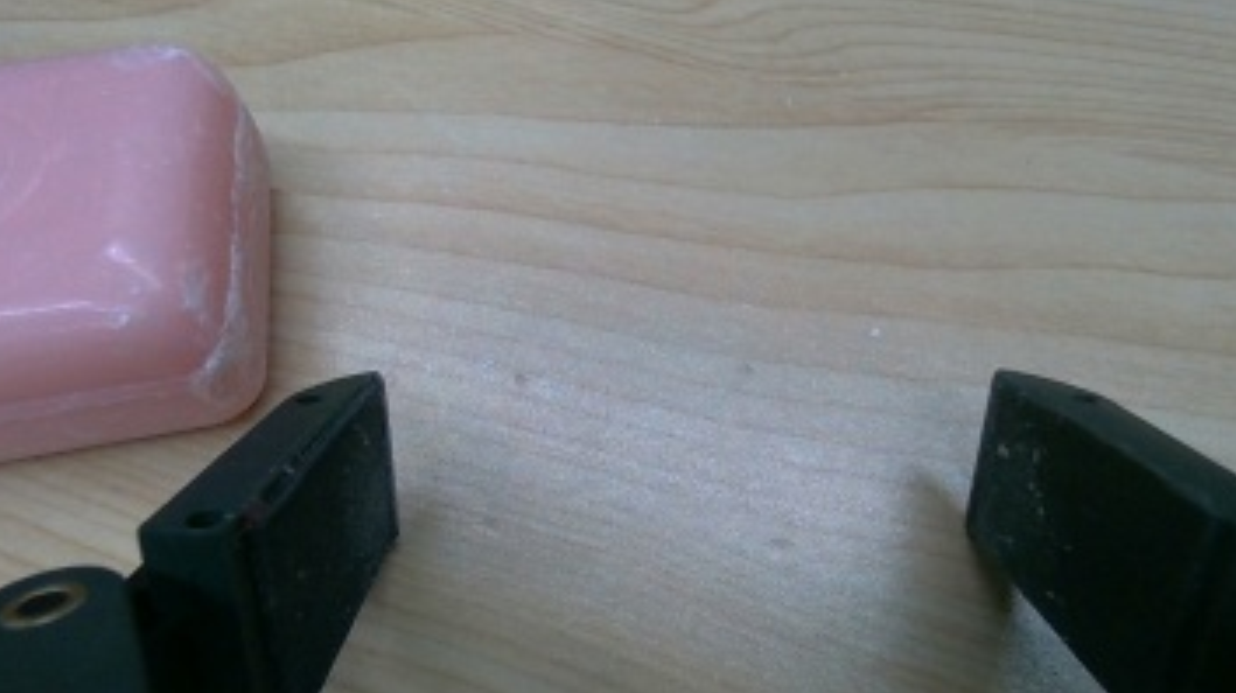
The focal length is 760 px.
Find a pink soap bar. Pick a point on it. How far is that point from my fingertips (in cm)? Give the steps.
Where the fingertips would meet: pixel (678, 432), depth ≈ 11.2 cm
Pink soap bar: pixel (75, 169), depth ≈ 9.5 cm
Forward = object depth - fingertip depth = 9.5 - 11.2 = -1.7 cm
Right of the fingertips ≈ -7.7 cm
Down from the fingertips ≈ -3.4 cm
Straight-line distance = sqrt(forward^2 + right^2 + down^2) = sqrt((-1.7)^2 + (-7.7)^2 + (-3.4)^2) = 8.6 cm
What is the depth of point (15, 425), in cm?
9.4
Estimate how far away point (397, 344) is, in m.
0.116
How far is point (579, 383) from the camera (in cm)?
11.3
